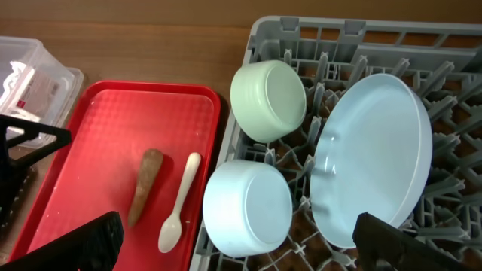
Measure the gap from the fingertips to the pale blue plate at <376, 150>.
9 inches

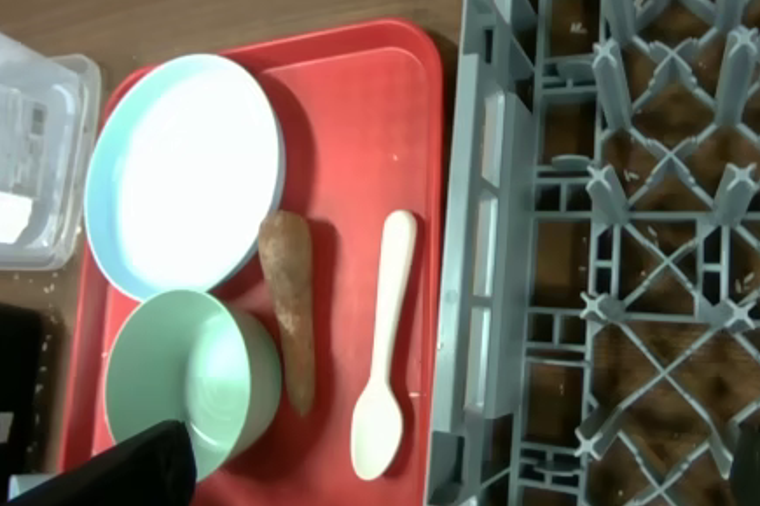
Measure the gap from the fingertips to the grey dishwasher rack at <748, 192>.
7 inches

